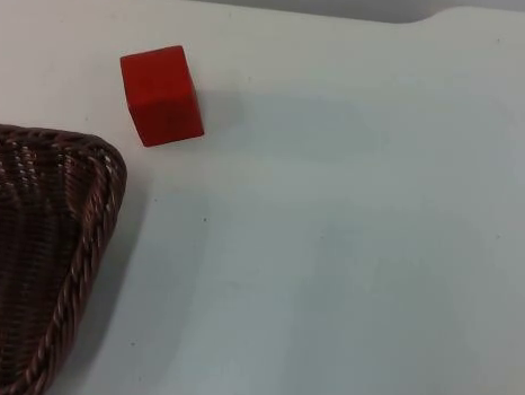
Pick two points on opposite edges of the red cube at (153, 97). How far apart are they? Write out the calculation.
Real size ~ 4.9 cm
Edge pixels: (127, 103), (193, 89)
Size in pixels = sqrt((193 - 127)**2 + (103 - 89)**2) = 67 px
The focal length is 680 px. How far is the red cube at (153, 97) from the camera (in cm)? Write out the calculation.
Distance = focal length * real size / size in pixels = 680 * 4.9 / 67 = 49.7 cm
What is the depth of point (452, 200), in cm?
51.0
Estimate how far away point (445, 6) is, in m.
0.607
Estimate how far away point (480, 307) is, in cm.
46.9
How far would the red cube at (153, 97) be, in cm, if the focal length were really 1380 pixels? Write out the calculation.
Distance = focal length * real size / size in pixels = 1380 * 4.9 / 67 = 100.9 cm
